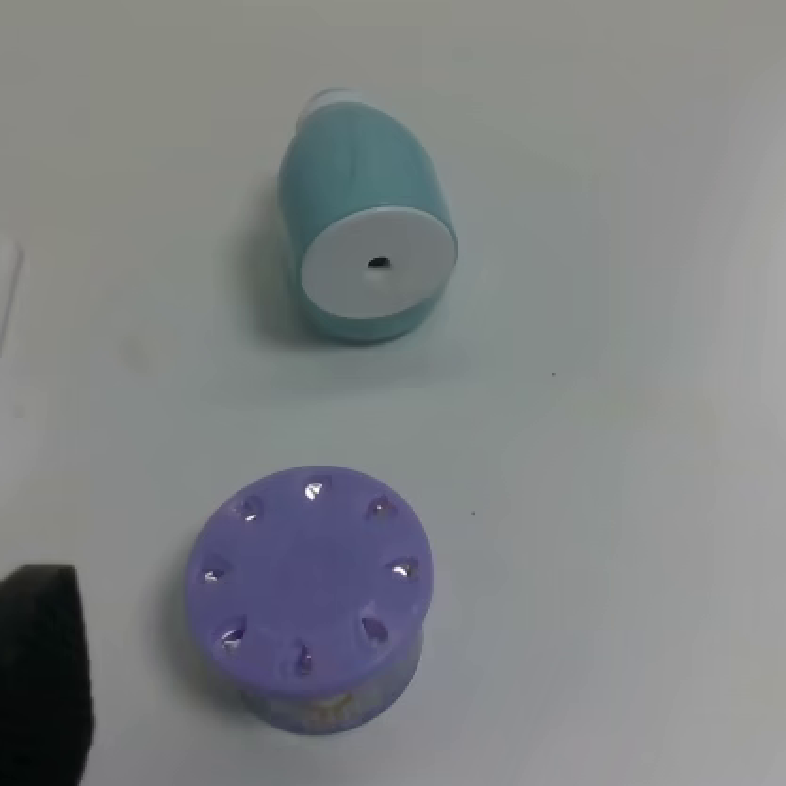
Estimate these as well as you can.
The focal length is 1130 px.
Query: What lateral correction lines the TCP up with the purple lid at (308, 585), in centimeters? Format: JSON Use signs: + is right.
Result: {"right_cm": -4.6}
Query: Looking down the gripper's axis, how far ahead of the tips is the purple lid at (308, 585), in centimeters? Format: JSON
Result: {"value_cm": 19.3}
